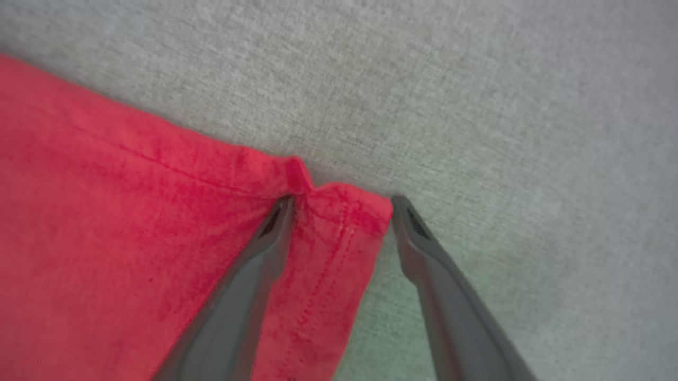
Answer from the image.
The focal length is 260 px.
(1) Which one is deeper in the image, the spot at (460, 234) or the spot at (113, 211)?
Solution: spot at (460, 234)
(2) is the spot at (553, 332) more distant from the lens than the spot at (426, 106)
Solution: yes
(3) What depth would a depth sensor at the camera report for the spot at (101, 260) in centimeters? Leave out the unit.
Solution: 7.3
(4) Please estimate how far the spot at (426, 106) lies from the spot at (113, 211). [centimeters] Leave out the unit.
Solution: 10.1
(5) Checking: how far is the spot at (101, 260) from the spot at (68, 84) in centimeters? Leave out the unit.
Solution: 5.0
(6) What's the camera depth reading for the spot at (68, 84) in centimeters? Leave out the unit.
Solution: 6.7
